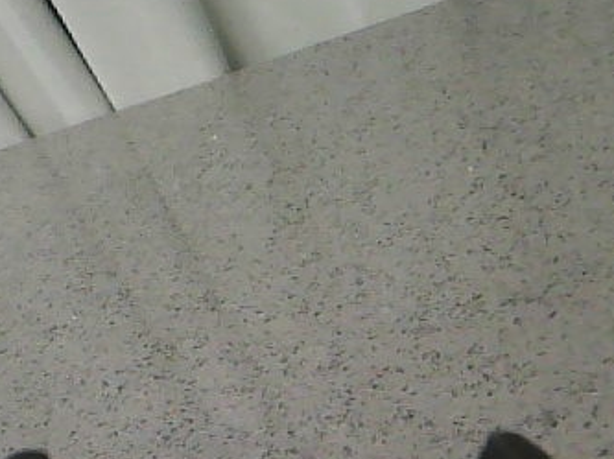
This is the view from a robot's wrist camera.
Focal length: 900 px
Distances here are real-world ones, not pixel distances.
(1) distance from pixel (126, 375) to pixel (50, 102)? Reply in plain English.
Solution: The distance of pixel (126, 375) from pixel (50, 102) is about 13.0 in.
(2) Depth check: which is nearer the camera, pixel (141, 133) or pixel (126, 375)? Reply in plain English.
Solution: Between pixel (141, 133) and pixel (126, 375), the one more in the foreground is pixel (126, 375).
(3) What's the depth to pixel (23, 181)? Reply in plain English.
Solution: Measured from the camera, pixel (23, 181) is 25.1 in away.
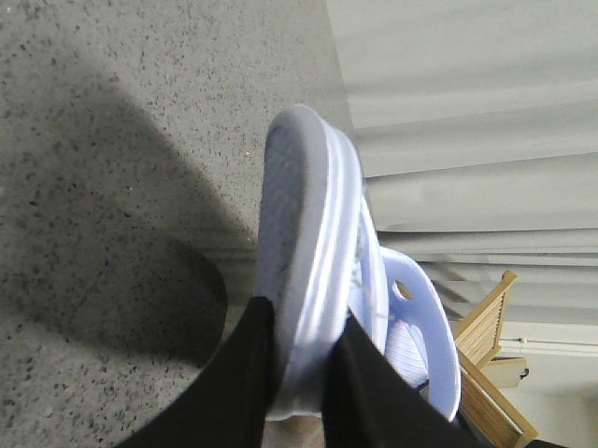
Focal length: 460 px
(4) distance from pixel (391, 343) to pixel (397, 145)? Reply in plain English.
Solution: The distance of pixel (391, 343) from pixel (397, 145) is about 24.8 in.
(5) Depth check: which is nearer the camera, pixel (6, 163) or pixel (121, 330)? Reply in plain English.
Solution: Between pixel (6, 163) and pixel (121, 330), the one more in the foreground is pixel (6, 163).
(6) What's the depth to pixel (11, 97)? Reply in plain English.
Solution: Measured from the camera, pixel (11, 97) is 5.9 in away.
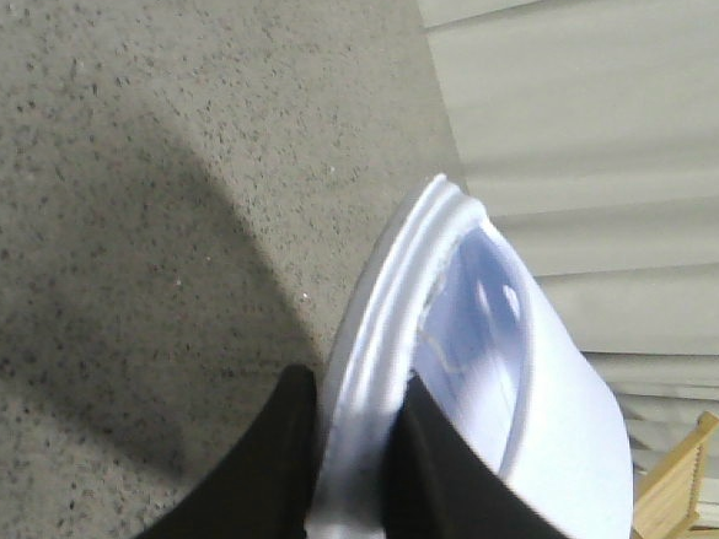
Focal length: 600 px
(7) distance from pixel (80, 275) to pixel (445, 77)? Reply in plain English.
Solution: The distance of pixel (80, 275) from pixel (445, 77) is about 17.9 in.
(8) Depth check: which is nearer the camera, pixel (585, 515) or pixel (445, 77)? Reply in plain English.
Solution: Between pixel (585, 515) and pixel (445, 77), the one more in the foreground is pixel (585, 515).
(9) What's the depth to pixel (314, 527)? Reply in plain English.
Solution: Measured from the camera, pixel (314, 527) is 3.7 in away.
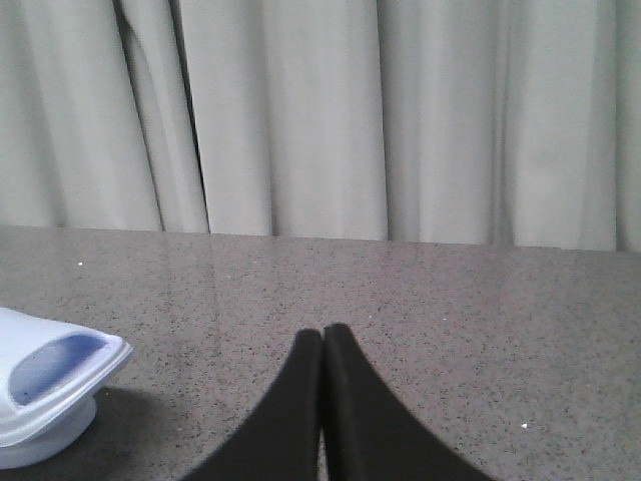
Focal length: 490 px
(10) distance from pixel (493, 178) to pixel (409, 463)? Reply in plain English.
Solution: The distance of pixel (493, 178) from pixel (409, 463) is about 24.8 in.
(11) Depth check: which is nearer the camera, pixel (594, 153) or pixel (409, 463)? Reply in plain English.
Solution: Between pixel (594, 153) and pixel (409, 463), the one more in the foreground is pixel (409, 463).
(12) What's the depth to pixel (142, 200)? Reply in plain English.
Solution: Measured from the camera, pixel (142, 200) is 28.8 in away.
